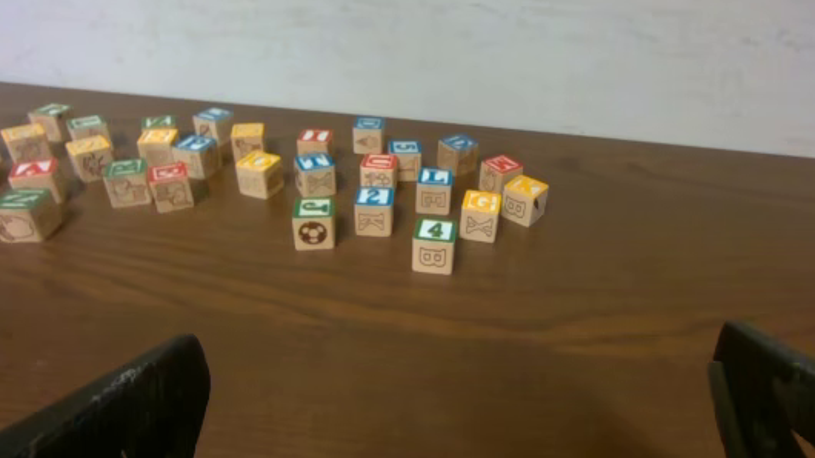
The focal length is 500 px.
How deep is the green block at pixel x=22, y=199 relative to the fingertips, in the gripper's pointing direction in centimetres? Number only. 26.1
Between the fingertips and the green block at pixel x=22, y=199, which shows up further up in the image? the green block at pixel x=22, y=199
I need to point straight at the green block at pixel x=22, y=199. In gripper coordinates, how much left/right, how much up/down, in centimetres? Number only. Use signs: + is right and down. (-32.3, 8.6)
